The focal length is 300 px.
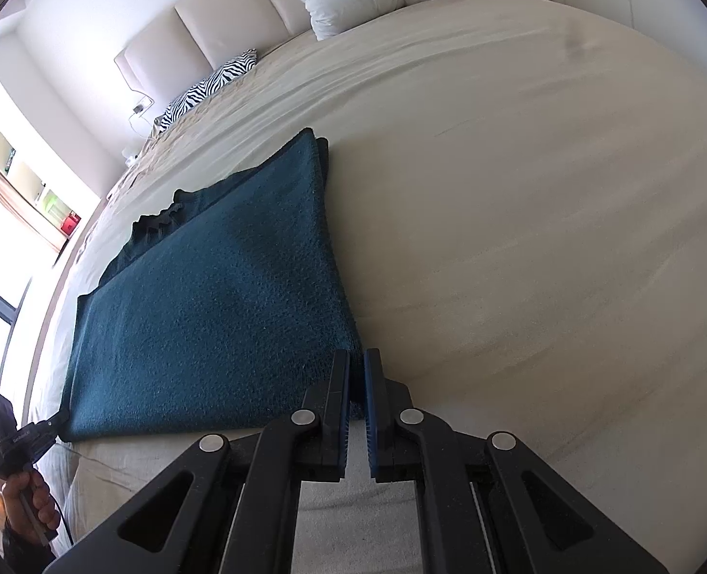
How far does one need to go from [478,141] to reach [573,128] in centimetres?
8.8

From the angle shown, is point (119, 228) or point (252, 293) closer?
point (252, 293)

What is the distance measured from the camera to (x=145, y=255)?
11.94 inches

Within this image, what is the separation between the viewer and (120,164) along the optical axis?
5.543ft

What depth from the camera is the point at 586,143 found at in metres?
0.160

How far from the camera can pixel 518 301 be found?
0.137 m

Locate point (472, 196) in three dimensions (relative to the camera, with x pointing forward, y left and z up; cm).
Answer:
(18.4, -7.9, 6.1)

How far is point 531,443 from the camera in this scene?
0.101 m

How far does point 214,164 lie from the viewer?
1.388 feet

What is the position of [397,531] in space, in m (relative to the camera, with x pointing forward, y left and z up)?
(0.102, -0.020, -0.111)

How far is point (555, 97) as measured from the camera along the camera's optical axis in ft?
0.653

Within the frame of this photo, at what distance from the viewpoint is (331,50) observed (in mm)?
591

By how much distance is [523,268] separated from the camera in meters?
0.145

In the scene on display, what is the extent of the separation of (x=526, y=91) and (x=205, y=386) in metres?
0.382

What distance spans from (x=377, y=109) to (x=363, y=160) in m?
0.100

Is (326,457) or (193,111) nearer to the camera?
(326,457)

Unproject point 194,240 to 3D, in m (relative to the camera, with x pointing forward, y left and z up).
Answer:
(0.264, 0.156, 0.046)

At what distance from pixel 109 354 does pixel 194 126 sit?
85.0 centimetres

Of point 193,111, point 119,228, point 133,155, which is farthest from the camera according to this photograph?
point 133,155

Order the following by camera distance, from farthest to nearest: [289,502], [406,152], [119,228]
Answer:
[119,228]
[406,152]
[289,502]

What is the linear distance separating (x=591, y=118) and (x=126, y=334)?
485 mm

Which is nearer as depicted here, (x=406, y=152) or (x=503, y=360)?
(x=503, y=360)

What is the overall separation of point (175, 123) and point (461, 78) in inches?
56.22
